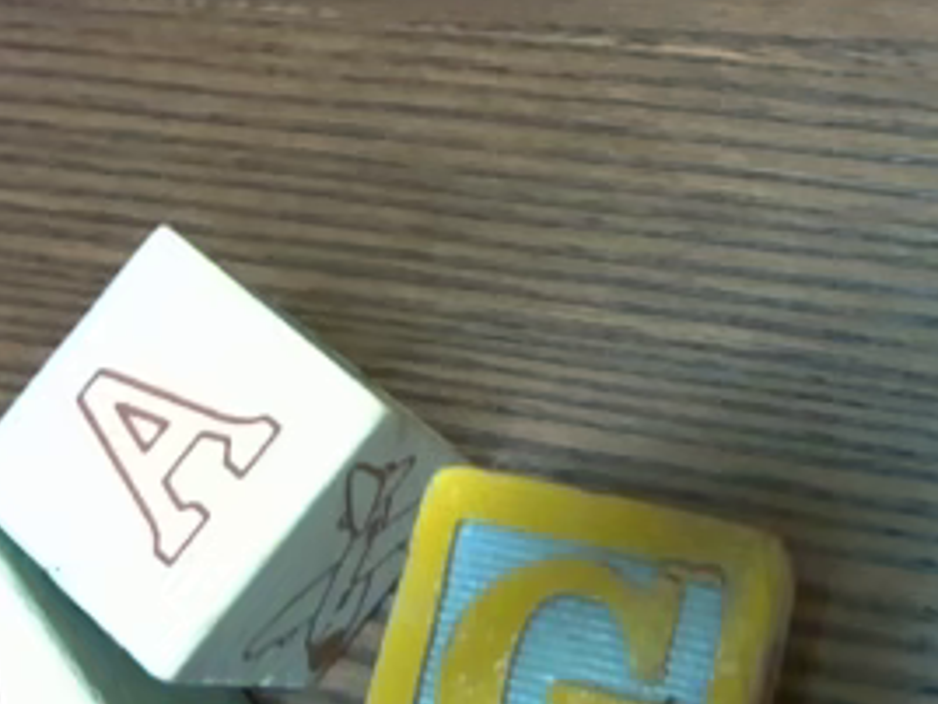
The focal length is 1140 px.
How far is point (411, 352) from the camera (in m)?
0.129
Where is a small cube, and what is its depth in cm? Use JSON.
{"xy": [201, 471], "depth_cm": 9.8}
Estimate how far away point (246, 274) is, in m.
0.135
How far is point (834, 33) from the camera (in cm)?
12.6
